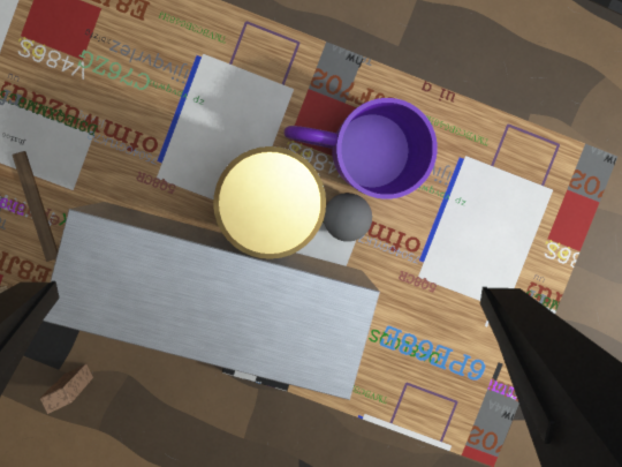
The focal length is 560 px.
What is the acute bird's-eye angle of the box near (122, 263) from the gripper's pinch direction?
15 deg.
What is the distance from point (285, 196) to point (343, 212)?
0.087 meters.
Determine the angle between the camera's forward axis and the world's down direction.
8 deg.
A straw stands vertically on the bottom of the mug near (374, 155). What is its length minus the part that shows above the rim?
0.062 meters.
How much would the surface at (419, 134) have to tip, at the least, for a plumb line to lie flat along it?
3 deg.
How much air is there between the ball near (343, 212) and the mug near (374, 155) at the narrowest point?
0.004 meters.
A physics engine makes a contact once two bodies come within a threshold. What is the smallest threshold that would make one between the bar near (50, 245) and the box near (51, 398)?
0.093 meters.
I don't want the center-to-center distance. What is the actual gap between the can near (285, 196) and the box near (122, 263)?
0.005 meters.
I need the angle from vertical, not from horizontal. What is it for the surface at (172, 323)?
90 deg.
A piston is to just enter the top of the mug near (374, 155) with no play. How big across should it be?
0.067 meters.
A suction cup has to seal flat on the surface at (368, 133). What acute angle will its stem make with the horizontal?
90 deg.
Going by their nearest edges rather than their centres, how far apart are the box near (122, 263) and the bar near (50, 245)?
0.024 meters.
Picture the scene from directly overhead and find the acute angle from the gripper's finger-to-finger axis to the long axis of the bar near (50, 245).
73 deg.
